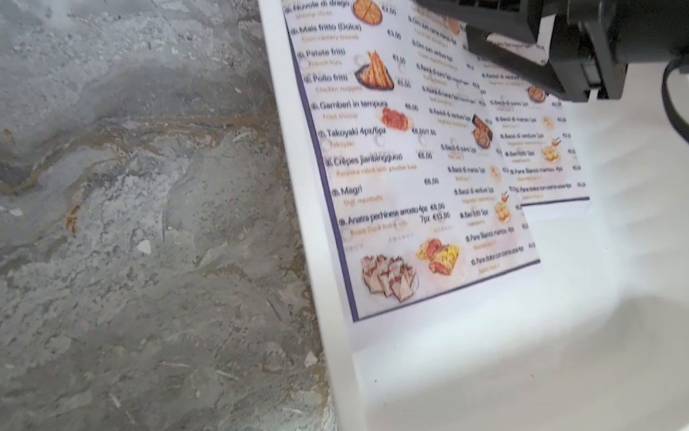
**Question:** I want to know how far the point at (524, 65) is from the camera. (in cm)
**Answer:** I'd estimate 22.4 centimeters.

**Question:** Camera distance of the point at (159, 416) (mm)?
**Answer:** About 170 millimeters from the camera.

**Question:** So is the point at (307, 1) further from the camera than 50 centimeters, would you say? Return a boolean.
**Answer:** False

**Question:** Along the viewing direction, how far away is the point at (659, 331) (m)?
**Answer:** The depth is 0.208 meters.

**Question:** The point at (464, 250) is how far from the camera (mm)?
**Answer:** 206 millimeters from the camera.

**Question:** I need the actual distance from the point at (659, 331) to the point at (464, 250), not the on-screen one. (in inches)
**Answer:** They're about 5.3 inches apart.

